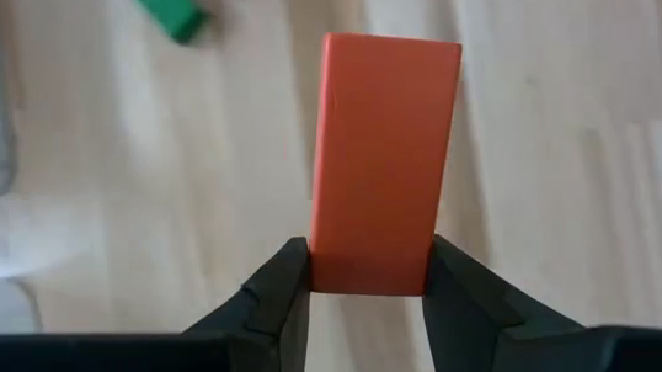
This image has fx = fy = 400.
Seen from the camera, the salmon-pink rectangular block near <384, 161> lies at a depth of 8.9 centimeters.
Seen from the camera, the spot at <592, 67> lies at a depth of 18.6 centimeters.
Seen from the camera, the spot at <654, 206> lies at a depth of 18.1 centimeters.
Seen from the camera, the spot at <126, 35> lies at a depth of 23.3 centimeters.
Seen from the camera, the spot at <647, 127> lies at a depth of 18.2 centimeters.
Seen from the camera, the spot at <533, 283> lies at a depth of 19.1 centimeters.
